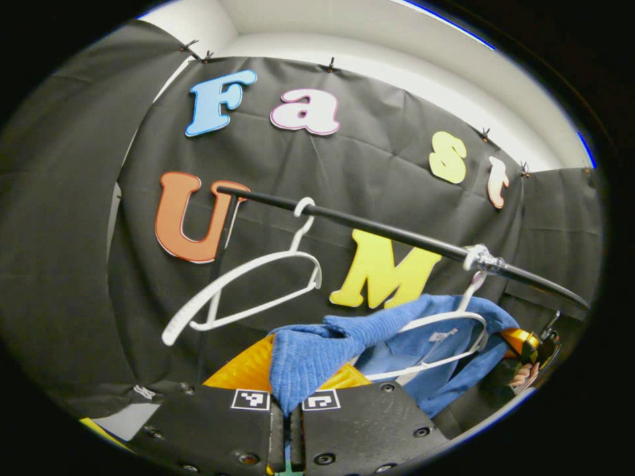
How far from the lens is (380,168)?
57.7 cm

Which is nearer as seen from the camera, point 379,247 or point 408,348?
point 408,348

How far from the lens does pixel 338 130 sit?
554 millimetres

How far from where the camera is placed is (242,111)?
0.503 metres

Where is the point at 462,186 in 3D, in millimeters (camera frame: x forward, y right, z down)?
(625, 545, -216)

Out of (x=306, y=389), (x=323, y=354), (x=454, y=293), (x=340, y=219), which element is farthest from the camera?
(x=454, y=293)

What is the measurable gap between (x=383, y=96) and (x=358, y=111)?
170mm

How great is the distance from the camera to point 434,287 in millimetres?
631

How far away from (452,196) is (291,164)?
0.557 meters

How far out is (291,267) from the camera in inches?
22.11

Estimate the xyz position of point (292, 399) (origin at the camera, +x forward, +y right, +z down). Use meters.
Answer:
(0.060, -0.007, 0.072)

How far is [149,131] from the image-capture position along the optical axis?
1.402ft

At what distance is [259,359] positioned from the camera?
0.090 meters

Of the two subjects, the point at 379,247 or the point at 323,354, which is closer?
the point at 323,354

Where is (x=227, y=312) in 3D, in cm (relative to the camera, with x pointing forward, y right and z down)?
(53.7, -25.4, 24.7)

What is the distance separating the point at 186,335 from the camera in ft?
1.789

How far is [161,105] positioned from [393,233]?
80.8 centimetres

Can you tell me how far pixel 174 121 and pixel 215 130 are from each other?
0.544 feet

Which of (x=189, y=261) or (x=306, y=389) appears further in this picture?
(x=189, y=261)

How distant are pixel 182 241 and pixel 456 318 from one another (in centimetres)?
63.4

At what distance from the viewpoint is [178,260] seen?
51.3 centimetres

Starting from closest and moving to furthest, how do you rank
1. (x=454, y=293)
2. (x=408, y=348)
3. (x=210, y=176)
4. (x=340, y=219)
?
(x=408, y=348)
(x=340, y=219)
(x=210, y=176)
(x=454, y=293)

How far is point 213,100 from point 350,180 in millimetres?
523
